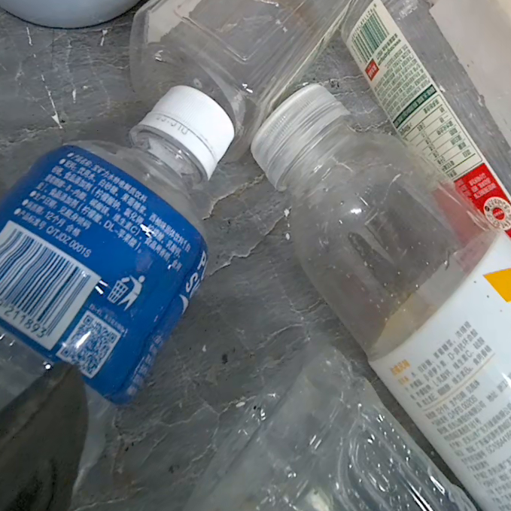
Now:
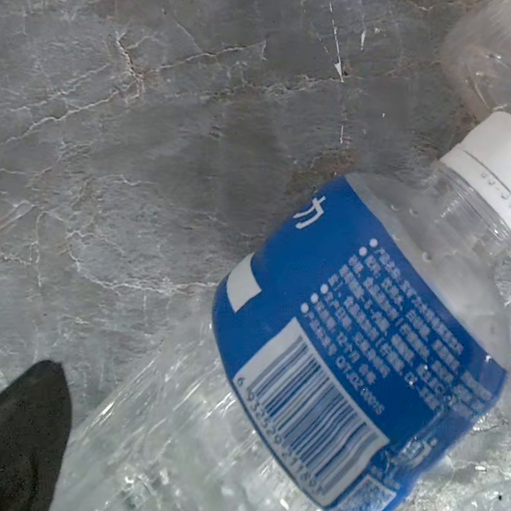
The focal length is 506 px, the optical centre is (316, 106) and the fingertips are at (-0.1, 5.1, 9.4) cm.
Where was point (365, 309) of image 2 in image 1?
[66, 191]
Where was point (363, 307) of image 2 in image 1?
[65, 190]
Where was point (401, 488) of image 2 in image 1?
[123, 331]
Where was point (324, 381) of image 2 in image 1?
[38, 249]
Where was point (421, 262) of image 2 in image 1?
[109, 156]
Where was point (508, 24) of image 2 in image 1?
[158, 22]
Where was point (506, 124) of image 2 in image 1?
[173, 91]
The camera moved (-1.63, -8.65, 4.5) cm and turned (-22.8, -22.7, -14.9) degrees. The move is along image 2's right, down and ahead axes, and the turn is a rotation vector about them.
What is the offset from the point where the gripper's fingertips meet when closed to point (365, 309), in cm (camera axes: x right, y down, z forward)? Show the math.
Same point in image 1: (66, 191)
Lens distortion: small
With the camera's turn undone = (66, 191) rotated by (22.8, 22.7, 14.9) degrees = (294, -50)
Disparity in y = -50 - 309 = -359 px
Pixels from centre = -50 - 106 = -156 px
Depth = (focal length * move down - pixels from centre * move ahead) / disparity = (506 * (-8.65) - (-156) * 4.5) / (-359) = (-4376.9 - (-702)) / (-359) = -3674.9 / (-359) = 10.2 cm
Right of the camera ≈ 1.0 cm
Down from the camera ≈ 3.9 cm
Offset = (right, down, depth) - fingertips = (1.0, 3.9, 10.2) - (-0.1, 5.1, 9.4) = (1.1, -1.2, 0.8) cm
Between the fingers? maybe
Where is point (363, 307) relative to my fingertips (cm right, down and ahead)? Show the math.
Same point in image 1: (65, 190)
Lens distortion: small
With the camera's turn undone = (65, 190) rotated by (22.8, 22.7, 14.9) degrees = (293, -51)
Disparity in y = -51 - 307 = -358 px
Pixels from centre = -51 - 106 = -157 px
Depth = (focal length * move down - pixels from centre * move ahead) / disparity = (506 * (-8.65) - (-157) * 4.5) / (-358) = (-4376.9 - (-706.5)) / (-358) = -3670.4 / (-358) = 10.3 cm
Right of the camera ≈ 1.0 cm
Down from the camera ≈ 3.8 cm
Offset = (right, down, depth) - fingertips = (1.0, 3.8, 10.3) - (-0.1, 5.1, 9.4) = (1.1, -1.3, 0.9) cm
Between the fingers? maybe
